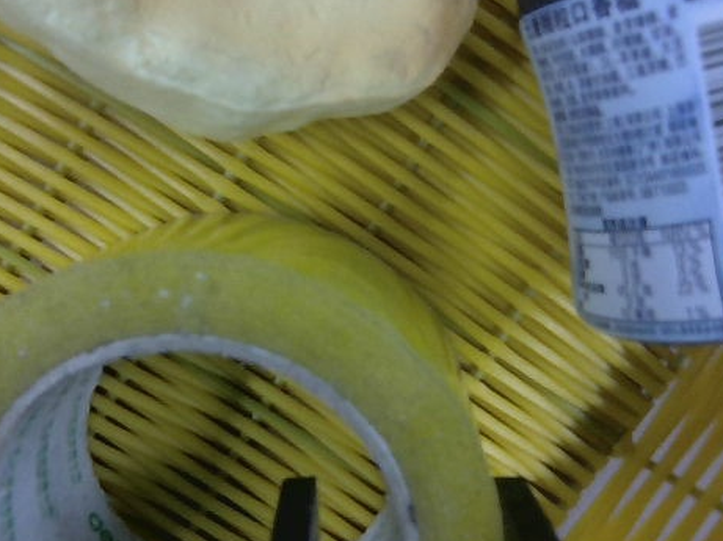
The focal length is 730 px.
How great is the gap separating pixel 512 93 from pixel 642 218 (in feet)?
0.164

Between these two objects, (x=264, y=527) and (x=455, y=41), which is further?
(x=264, y=527)

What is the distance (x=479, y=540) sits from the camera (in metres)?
0.127

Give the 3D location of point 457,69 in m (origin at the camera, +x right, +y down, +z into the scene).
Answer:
(0.021, -0.044, 0.159)

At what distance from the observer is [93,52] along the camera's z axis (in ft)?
0.393

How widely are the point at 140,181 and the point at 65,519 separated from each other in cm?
7.6

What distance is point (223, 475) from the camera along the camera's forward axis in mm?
181

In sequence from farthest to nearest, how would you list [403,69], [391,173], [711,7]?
[391,173]
[403,69]
[711,7]

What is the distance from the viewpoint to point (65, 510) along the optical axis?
0.515ft

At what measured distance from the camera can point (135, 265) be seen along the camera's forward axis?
0.118m

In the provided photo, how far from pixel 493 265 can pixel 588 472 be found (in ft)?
0.185

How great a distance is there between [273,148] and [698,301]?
3.62 inches

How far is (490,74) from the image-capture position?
0.159 m

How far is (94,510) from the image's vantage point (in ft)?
0.558

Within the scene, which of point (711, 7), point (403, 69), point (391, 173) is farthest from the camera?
point (391, 173)

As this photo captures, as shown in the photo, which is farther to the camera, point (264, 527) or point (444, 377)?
point (264, 527)

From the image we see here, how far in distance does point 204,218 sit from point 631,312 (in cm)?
8.8

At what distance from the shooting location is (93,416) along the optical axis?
17.5cm

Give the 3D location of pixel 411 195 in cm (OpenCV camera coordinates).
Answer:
(1.1, -1.7, 16.6)

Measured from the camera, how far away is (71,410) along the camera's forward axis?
161mm

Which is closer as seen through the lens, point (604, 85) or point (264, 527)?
point (604, 85)

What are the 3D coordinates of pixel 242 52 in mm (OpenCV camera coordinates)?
(-20, -37, 124)

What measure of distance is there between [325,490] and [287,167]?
0.260ft
